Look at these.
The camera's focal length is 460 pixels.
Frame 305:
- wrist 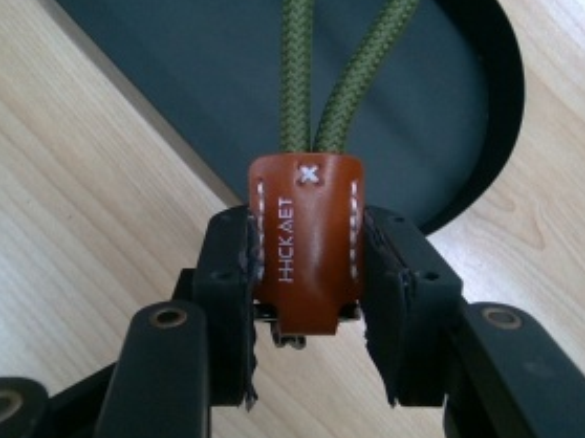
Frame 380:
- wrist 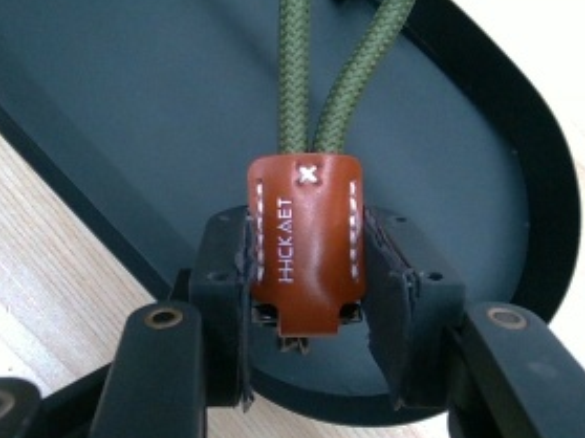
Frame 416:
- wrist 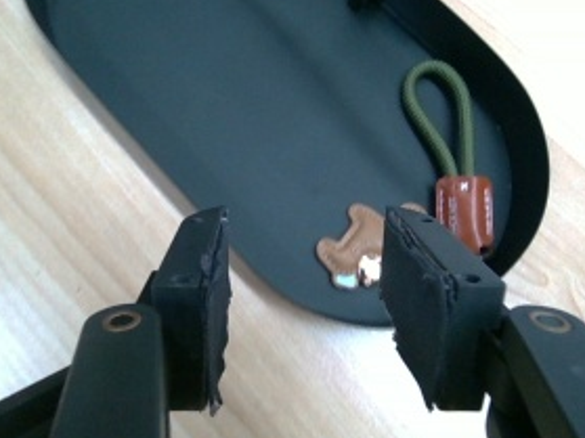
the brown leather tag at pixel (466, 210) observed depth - 8.5 inches
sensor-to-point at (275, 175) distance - 9.1 inches
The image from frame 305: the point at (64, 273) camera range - 8.7 inches
